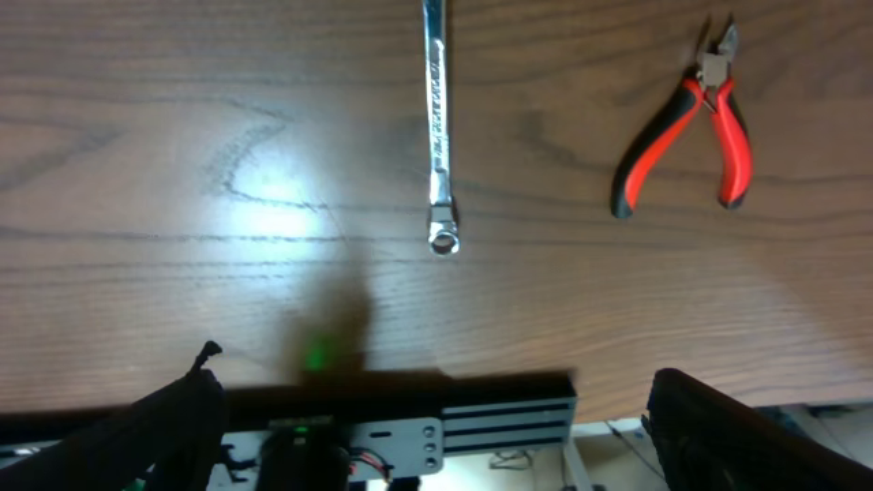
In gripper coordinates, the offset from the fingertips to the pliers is 13.9 cm right, 5.5 cm up and 16.8 cm forward.
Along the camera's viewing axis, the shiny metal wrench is 26.2 cm out.
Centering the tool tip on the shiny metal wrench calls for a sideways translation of 0.6 cm right.
